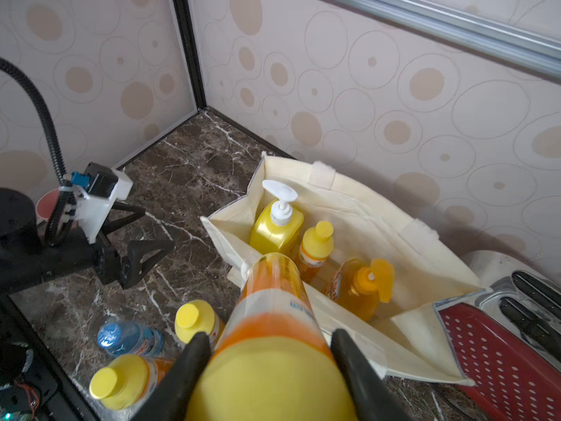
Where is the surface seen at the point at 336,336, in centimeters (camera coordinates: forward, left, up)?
(9.2, -2.1, -4.5)

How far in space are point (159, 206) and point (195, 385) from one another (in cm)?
64.0

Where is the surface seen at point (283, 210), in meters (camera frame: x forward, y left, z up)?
(0.369, -0.004, 0.000)

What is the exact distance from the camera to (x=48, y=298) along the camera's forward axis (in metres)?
0.489

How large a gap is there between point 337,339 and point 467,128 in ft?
1.801

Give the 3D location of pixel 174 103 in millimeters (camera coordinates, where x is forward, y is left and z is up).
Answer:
(810, 376, 352)

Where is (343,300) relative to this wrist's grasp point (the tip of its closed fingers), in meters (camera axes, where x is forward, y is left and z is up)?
(0.274, -0.100, -0.080)

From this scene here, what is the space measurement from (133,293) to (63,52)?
1.712 feet

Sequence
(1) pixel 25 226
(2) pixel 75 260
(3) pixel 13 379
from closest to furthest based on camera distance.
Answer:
(1) pixel 25 226
(2) pixel 75 260
(3) pixel 13 379

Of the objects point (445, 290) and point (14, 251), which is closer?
point (14, 251)

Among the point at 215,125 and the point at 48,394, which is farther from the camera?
the point at 215,125

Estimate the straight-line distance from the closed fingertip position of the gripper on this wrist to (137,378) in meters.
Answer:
0.289

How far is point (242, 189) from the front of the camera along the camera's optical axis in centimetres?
68.9

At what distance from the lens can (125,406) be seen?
272 millimetres

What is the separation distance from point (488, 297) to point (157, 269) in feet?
2.124

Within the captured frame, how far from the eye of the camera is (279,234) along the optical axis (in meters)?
0.389

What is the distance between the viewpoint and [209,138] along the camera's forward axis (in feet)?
2.560

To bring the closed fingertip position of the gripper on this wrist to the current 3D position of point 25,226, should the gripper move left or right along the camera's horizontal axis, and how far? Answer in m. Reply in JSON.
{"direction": "left", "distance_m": 0.247}

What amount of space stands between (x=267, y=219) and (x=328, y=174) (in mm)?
118

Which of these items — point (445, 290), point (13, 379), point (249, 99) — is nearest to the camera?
point (445, 290)

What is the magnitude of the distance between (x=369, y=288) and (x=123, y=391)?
1.099 ft

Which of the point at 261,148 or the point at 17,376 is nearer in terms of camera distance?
the point at 17,376

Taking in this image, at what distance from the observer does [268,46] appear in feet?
1.968

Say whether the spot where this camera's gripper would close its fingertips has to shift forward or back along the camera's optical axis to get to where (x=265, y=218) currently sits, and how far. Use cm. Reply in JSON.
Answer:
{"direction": "forward", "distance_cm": 29.7}

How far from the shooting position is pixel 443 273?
1.080 ft

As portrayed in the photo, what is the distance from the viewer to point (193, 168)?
2.321 feet

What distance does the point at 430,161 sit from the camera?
0.559m
